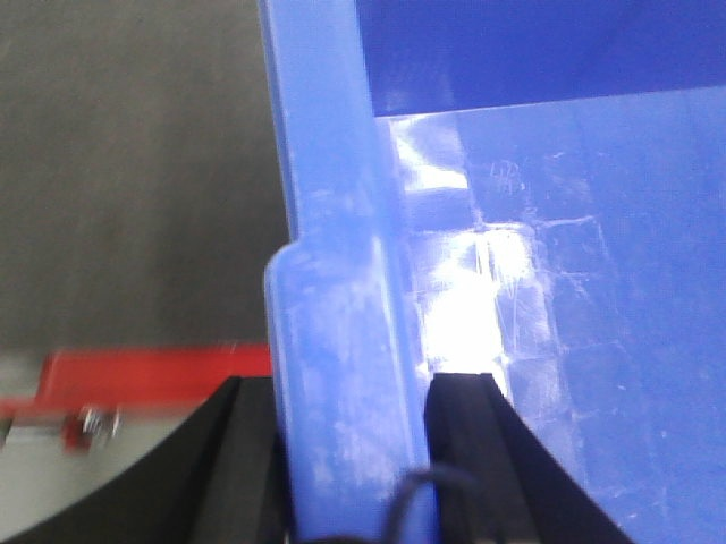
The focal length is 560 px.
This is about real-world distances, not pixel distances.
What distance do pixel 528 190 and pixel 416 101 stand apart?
72mm

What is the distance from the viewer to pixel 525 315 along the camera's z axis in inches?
10.59

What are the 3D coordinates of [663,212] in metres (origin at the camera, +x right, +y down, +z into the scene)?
(0.161, -0.018, 0.290)

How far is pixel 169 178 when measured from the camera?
0.434 meters

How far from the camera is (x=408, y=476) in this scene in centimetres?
8.1

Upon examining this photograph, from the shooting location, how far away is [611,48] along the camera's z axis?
0.264 m

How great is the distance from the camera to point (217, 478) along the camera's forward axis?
81 mm

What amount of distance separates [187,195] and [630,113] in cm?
30.4

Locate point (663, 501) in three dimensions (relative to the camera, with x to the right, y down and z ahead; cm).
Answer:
(14.4, 11.7, 26.0)

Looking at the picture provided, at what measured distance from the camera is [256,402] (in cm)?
9.6

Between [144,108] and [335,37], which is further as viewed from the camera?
[144,108]

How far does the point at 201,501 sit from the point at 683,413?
10.50 inches

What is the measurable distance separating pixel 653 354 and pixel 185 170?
0.340 m

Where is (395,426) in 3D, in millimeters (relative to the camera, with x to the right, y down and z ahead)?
(7, 27, 83)

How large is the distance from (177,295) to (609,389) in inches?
10.98

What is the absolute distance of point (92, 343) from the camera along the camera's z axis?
1.242 feet

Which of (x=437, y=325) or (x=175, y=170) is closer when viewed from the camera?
(x=437, y=325)

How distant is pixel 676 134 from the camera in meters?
0.303

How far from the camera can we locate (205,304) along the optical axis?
39.6 centimetres

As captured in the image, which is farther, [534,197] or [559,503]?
[534,197]

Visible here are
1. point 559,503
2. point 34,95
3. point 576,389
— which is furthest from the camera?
point 34,95

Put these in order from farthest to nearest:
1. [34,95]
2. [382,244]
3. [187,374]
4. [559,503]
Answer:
[34,95], [187,374], [382,244], [559,503]

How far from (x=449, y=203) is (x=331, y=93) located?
0.609 ft
